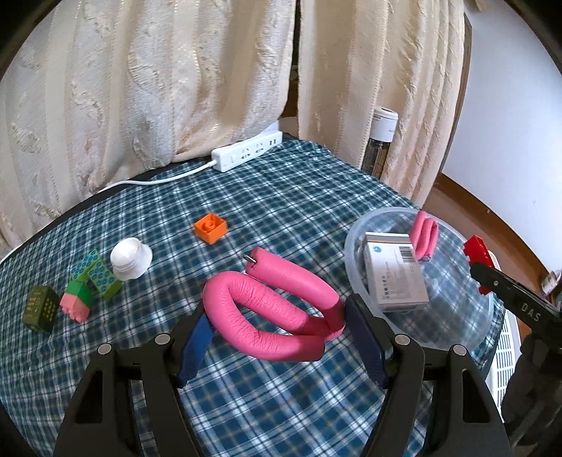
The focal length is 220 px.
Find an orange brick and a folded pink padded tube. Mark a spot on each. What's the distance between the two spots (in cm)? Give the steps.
Orange brick: at (210, 229), depth: about 26.8 cm
Folded pink padded tube: at (270, 309), depth: about 10.2 cm
Difference in the image plane: about 9.7 cm
Depth difference = 26.8 - 10.2 = 16.6 cm
Straight-line distance = sqrt(difference in the image plane^2 + depth difference^2) = sqrt(9.7^2 + 16.6^2) = 19.2 cm
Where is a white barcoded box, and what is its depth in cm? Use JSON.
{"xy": [394, 277], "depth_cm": 20.7}
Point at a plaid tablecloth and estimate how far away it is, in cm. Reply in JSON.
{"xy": [281, 404], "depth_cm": 14.4}
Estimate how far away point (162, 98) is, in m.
0.28
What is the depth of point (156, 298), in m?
0.21
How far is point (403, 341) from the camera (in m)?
0.07
